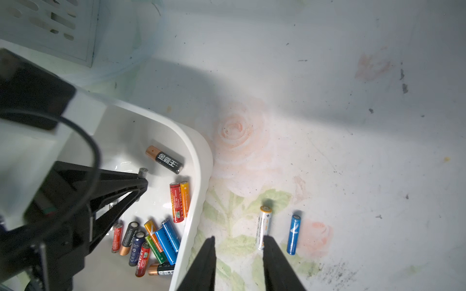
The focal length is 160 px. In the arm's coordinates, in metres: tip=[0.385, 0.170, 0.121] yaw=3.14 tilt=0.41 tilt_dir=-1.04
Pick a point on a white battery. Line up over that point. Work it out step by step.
White battery: at (266, 211)
Where the gripper would land: (254, 183)
Error right in the picture ≈ 0.015 m
Error up in the picture ≈ -0.027 m
Picture right, in the arm's axes = (cos(yaw), sin(yaw)) = (cos(3.14), sin(3.14)) = (-1.000, 0.002)
Picture up, in the arm's axes = (-sin(yaw), cos(yaw)) = (-0.002, -1.000)
Move = error right · picture right + error up · picture up = 0.015 · (-1.000, 0.002) + (-0.027) · (-0.002, -1.000) = (-0.015, 0.027) m
New position = tip + move = (0.385, 0.170) + (-0.015, 0.027) = (0.370, 0.197) m
Length of the move = √((-0.015)² + 0.027²) = 0.031 m
Lined up to begin with (within 0.02 m)? 0.031 ≥ 0.02, so no
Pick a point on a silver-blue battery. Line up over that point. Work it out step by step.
Silver-blue battery: at (295, 218)
Where the gripper would land: (254, 183)
Error right in the picture ≈ 0.048 m
Error up in the picture ≈ -0.034 m
Picture right, in the arm's axes = (cos(yaw), sin(yaw)) = (cos(3.14), sin(3.14)) = (-1.000, 0.002)
Picture up, in the arm's axes = (-sin(yaw), cos(yaw)) = (-0.002, -1.000)
Move = error right · picture right + error up · picture up = 0.048 · (-1.000, 0.002) + (-0.034) · (-0.002, -1.000) = (-0.048, 0.034) m
New position = tip + move = (0.385, 0.170) + (-0.048, 0.034) = (0.337, 0.204) m
Length of the move = √((-0.048)² + 0.034²) = 0.059 m
Lined up to begin with (within 0.02 m)? 0.059 ≥ 0.02, so no
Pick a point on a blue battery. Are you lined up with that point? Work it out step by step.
Blue battery: at (161, 234)
Where the gripper would land: (254, 183)
Error right in the picture ≈ -0.126 m
Error up in the picture ≈ -0.074 m
Picture right, in the arm's axes = (cos(yaw), sin(yaw)) = (cos(3.14), sin(3.14)) = (-1.000, 0.002)
Picture up, in the arm's axes = (-sin(yaw), cos(yaw)) = (-0.002, -1.000)
Move = error right · picture right + error up · picture up = -0.126 · (-1.000, 0.002) + (-0.074) · (-0.002, -1.000) = (0.126, 0.074) m
New position = tip + move = (0.385, 0.170) + (0.126, 0.074) = (0.511, 0.244) m
Length of the move = √(0.126² + 0.074²) = 0.146 m
Lined up (within 0.02 m)? 0.146 ≥ 0.02, so no
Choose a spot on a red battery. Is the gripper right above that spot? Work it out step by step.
Red battery: at (175, 190)
Where the gripper would land: (254, 183)
Error right in the picture ≈ -0.101 m
Error up in the picture ≈ -0.012 m
Picture right, in the arm's axes = (cos(yaw), sin(yaw)) = (cos(3.14), sin(3.14)) = (-1.000, 0.002)
Picture up, in the arm's axes = (-sin(yaw), cos(yaw)) = (-0.002, -1.000)
Move = error right · picture right + error up · picture up = -0.101 · (-1.000, 0.002) + (-0.012) · (-0.002, -1.000) = (0.101, 0.012) m
New position = tip + move = (0.385, 0.170) + (0.101, 0.012) = (0.486, 0.182) m
Length of the move = √(0.101² + 0.012²) = 0.102 m
Lined up (within 0.02 m)? 0.102 ≥ 0.02, so no
